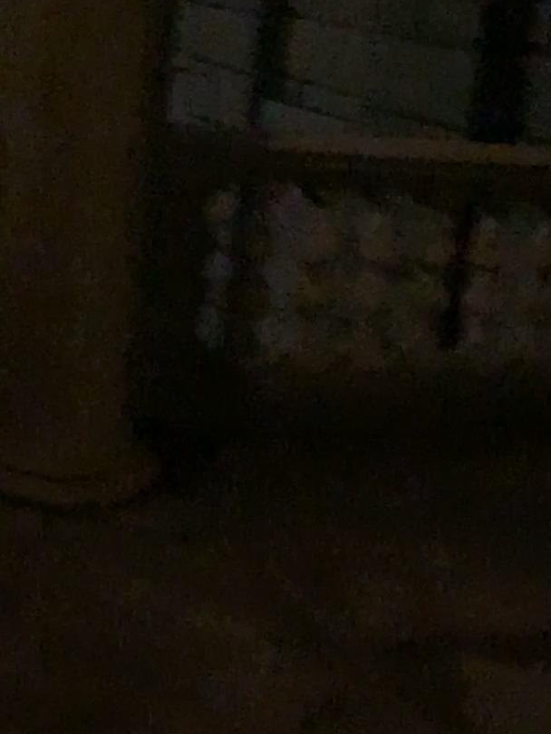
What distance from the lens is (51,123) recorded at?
3.59 m

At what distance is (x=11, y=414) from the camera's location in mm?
3833

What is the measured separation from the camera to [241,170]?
14.9ft

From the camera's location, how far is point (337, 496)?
4375mm

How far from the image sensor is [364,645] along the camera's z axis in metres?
3.47

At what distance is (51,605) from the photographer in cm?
345

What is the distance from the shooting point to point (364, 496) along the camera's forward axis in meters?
4.40

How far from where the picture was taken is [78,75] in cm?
353
